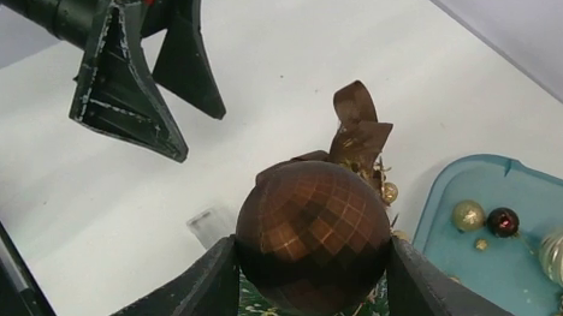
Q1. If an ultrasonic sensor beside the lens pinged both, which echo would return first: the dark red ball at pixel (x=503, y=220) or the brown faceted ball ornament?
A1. the brown faceted ball ornament

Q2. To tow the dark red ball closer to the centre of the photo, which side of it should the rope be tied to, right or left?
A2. left

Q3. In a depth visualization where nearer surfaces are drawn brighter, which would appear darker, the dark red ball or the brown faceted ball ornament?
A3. the dark red ball

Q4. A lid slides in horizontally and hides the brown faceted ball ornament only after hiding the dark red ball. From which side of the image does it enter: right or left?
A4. right

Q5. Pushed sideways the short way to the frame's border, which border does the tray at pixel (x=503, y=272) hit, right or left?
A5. right

